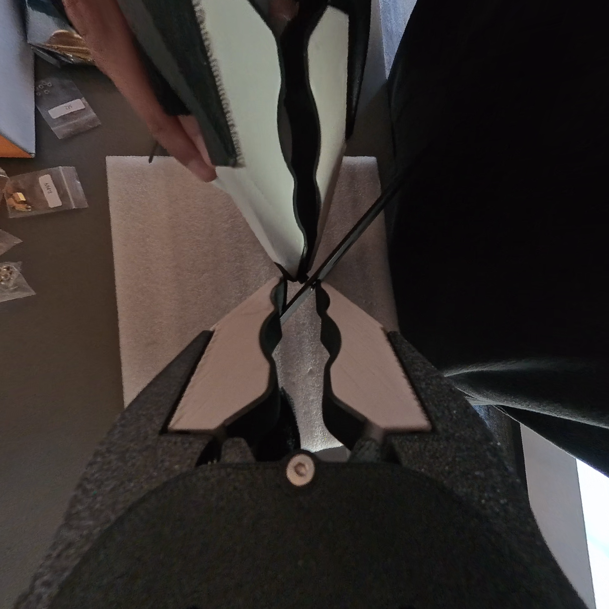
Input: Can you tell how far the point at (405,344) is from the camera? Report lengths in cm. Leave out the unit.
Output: 8.9
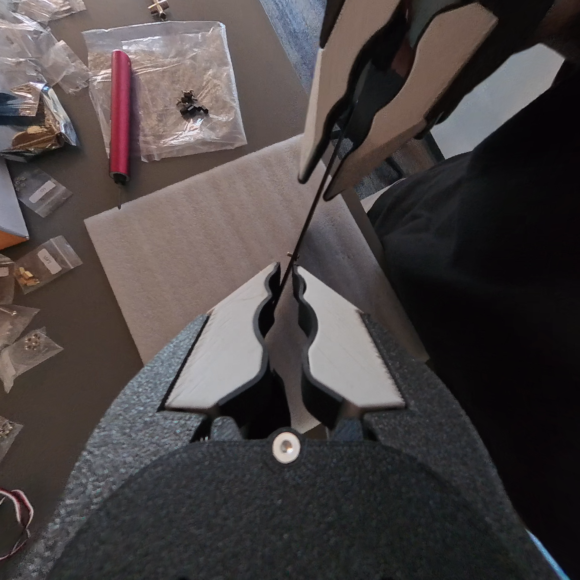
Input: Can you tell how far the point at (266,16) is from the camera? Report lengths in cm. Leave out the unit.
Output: 33.4
